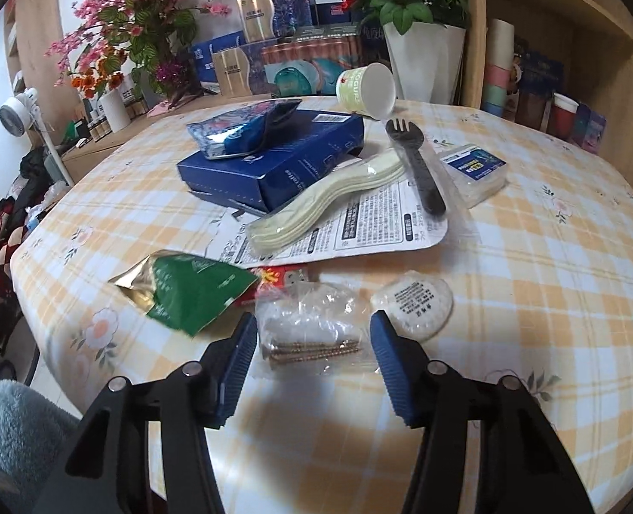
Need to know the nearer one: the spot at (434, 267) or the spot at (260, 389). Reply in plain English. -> I'd say the spot at (260, 389).
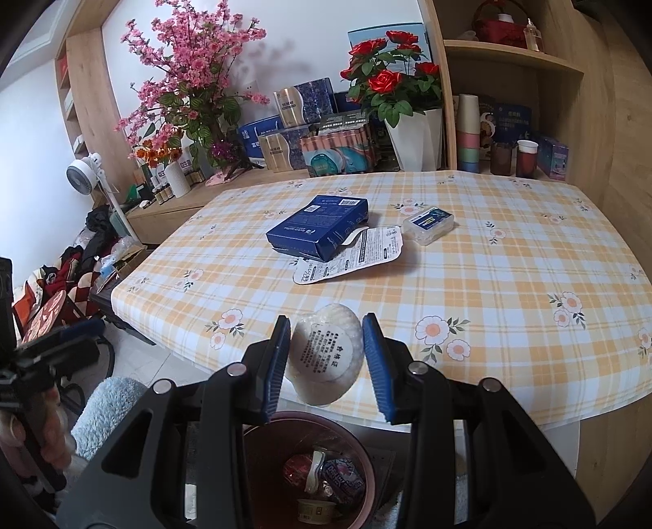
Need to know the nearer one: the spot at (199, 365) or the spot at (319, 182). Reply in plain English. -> I'd say the spot at (199, 365).
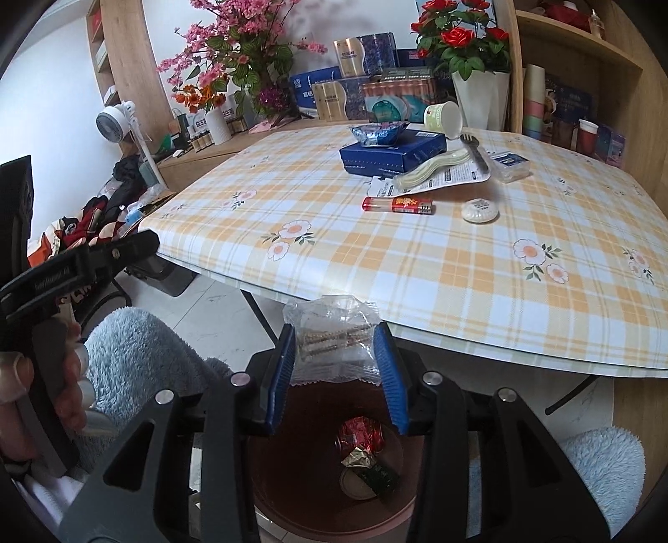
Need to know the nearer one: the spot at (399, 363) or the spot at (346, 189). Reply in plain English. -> I'd say the spot at (399, 363).
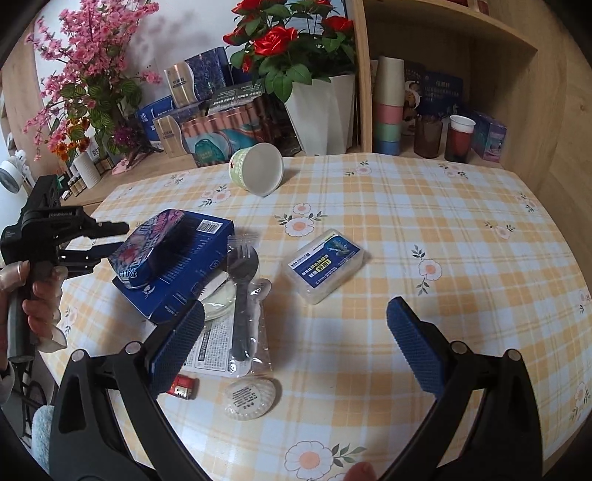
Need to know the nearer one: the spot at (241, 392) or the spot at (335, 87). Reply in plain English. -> I'd say the spot at (241, 392).
